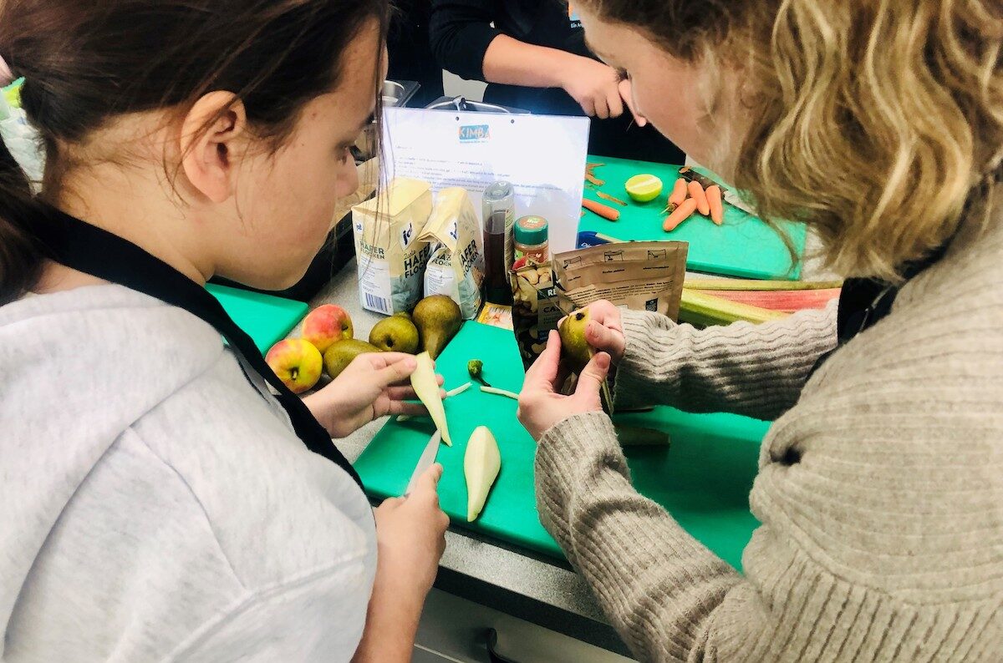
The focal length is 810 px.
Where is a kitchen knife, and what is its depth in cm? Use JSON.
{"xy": [425, 461], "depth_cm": 79.9}
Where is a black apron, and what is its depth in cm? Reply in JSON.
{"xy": [180, 295], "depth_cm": 56.7}
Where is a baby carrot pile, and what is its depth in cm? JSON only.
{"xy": [693, 204], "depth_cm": 112.3}
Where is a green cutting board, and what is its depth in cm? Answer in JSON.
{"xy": [511, 506], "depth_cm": 76.2}
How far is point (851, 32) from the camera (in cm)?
45.2
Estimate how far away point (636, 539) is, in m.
0.647
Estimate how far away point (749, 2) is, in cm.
47.3
